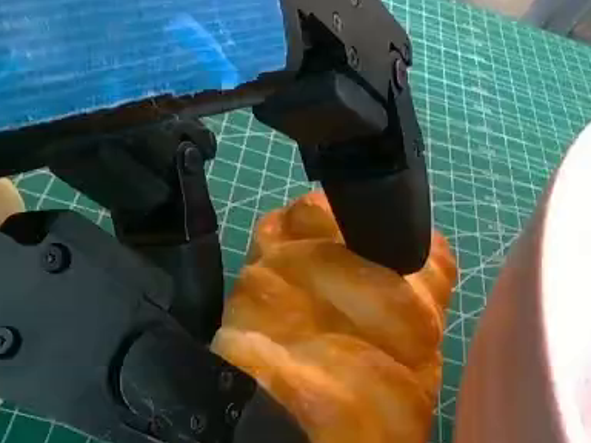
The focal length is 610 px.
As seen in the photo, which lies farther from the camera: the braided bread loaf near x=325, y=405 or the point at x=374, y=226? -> the point at x=374, y=226
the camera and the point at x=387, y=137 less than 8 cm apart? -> no
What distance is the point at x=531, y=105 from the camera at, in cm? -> 31 cm
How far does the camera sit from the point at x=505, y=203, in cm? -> 25 cm
